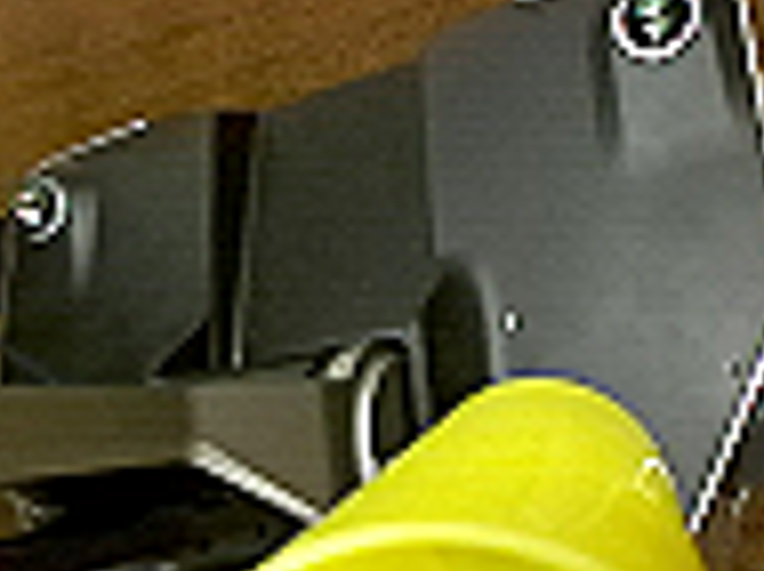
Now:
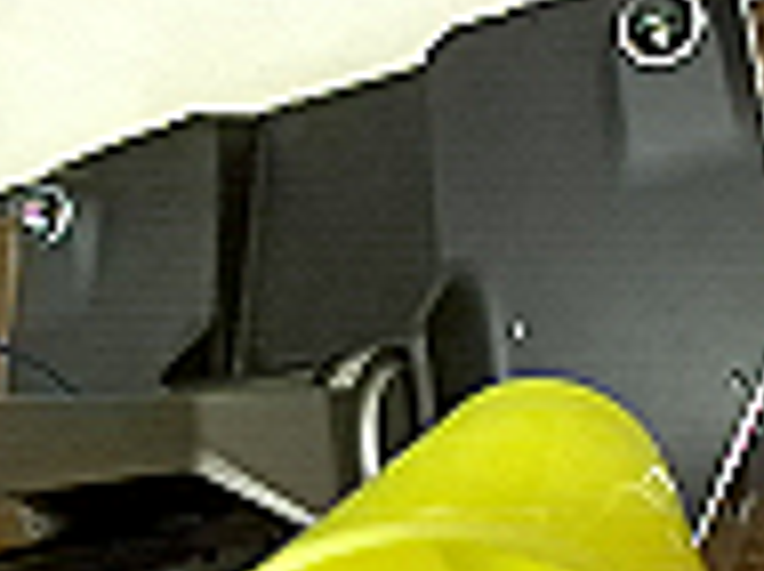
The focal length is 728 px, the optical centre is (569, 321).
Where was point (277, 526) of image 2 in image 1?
[274, 517]
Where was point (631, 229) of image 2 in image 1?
[625, 221]
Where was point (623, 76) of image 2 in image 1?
[616, 68]
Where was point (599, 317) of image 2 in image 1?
[592, 310]
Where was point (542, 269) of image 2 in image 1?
[536, 262]
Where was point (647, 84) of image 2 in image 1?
[640, 76]
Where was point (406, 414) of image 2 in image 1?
[399, 405]
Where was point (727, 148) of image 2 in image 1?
[721, 140]
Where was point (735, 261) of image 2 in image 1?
[729, 254]
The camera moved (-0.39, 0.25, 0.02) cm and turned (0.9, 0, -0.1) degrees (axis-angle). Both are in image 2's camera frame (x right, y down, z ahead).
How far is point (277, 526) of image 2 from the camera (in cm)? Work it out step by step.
In image 1: (274, 517)
Lens distortion: small
With the camera's turn undone = (274, 517) rotated by (-0.9, 0, 0.1) degrees = (272, 529)
Parallax in x = 272 − 277 = -5 px, too small to triangulate
Estimated depth ≈ 34.4 cm
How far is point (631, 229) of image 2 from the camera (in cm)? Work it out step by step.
In image 1: (625, 221)
Lens distortion: small
With the camera's turn undone = (625, 221) rotated by (-0.9, 0, 0.1) degrees = (625, 233)
Parallax in x = 625 − 631 = -6 px, too small to triangulate
Estimated depth ≈ 45.6 cm
